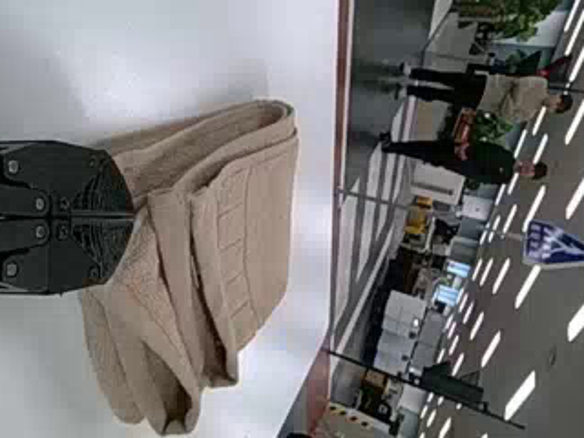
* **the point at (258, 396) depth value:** 0.60 m.
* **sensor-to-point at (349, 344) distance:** 6.89 m.
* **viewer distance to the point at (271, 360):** 0.60 m.
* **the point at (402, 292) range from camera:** 8.94 m.
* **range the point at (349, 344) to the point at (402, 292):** 2.57 m.
